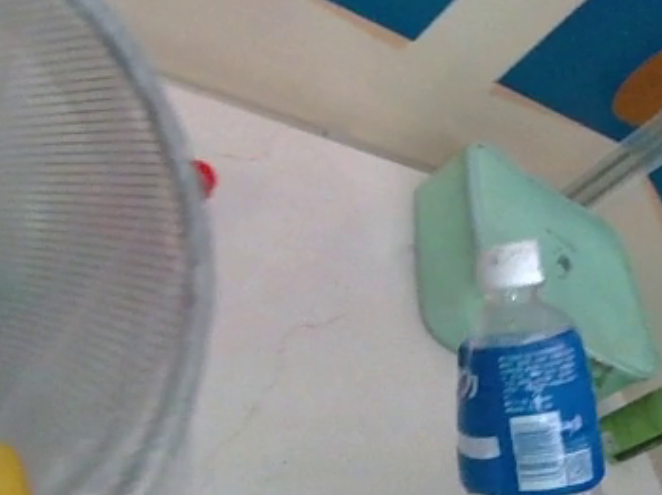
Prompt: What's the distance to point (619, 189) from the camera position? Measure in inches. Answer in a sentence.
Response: The distance from the camera to point (619, 189) comes out to 38.5 in.

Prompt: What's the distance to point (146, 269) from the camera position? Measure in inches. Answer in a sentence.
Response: The distance from the camera to point (146, 269) comes out to 8.7 in.

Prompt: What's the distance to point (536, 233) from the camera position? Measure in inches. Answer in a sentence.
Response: The distance from the camera to point (536, 233) comes out to 29.7 in.

